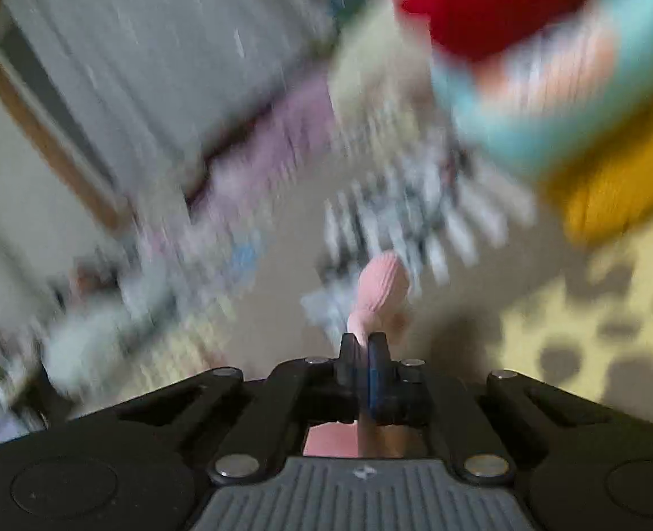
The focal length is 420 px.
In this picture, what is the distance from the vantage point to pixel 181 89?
1.59m

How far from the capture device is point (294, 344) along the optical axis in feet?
1.13

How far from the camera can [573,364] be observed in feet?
0.46

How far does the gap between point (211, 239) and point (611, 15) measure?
1321mm

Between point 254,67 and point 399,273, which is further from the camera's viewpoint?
point 254,67

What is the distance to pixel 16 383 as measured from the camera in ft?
3.91

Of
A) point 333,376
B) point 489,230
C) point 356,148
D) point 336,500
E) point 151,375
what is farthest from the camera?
point 356,148

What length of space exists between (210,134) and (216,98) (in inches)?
6.15

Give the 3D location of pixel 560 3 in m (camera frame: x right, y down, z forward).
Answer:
(0.095, -0.108, 0.131)

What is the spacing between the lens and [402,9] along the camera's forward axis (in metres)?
0.16

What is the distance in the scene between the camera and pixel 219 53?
60.00 inches

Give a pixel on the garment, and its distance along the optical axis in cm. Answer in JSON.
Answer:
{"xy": [382, 296], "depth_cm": 16.0}

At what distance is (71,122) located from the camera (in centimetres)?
175.6

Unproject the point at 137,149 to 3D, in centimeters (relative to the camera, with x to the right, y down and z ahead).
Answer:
(-85.1, -49.9, 170.8)

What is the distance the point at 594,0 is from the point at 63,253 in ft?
8.15

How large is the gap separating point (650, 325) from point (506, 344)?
0.226 feet

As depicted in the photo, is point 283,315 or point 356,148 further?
point 356,148

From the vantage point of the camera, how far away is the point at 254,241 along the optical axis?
2.639ft
